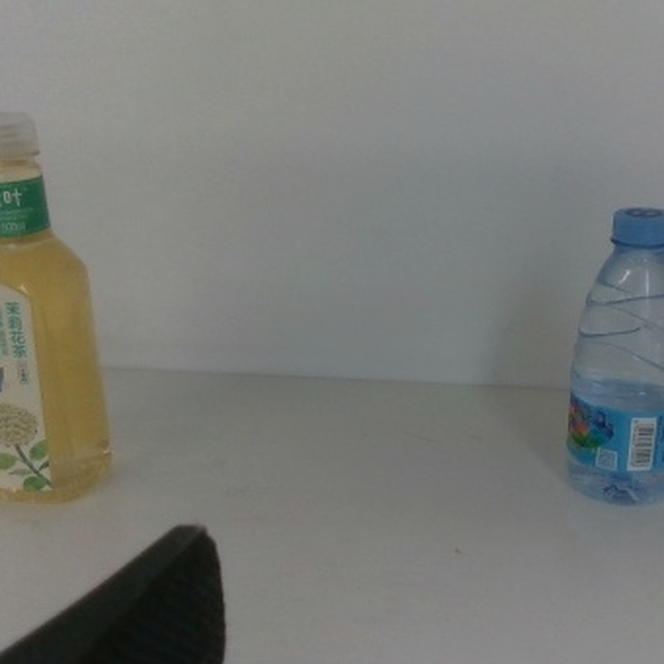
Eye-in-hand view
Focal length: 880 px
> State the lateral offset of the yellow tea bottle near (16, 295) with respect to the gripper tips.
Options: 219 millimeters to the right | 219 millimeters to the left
219 millimeters to the left
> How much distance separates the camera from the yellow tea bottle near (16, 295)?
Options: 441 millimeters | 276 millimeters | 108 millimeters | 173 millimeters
441 millimeters
